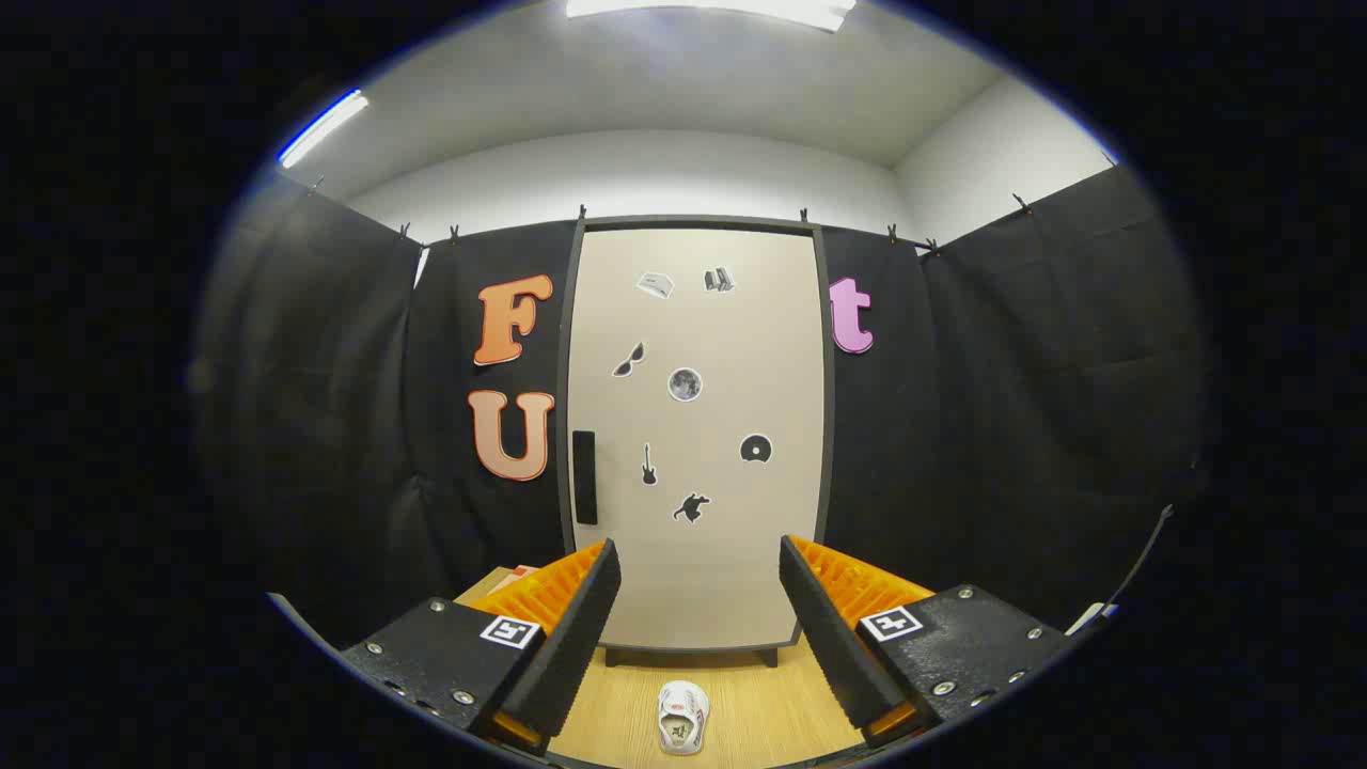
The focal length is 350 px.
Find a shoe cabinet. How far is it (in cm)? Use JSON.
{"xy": [700, 427], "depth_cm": 46.5}
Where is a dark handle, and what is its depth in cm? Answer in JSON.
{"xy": [584, 477], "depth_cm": 43.9}
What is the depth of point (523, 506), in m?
1.044
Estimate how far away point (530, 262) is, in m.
1.071
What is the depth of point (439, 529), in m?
0.993
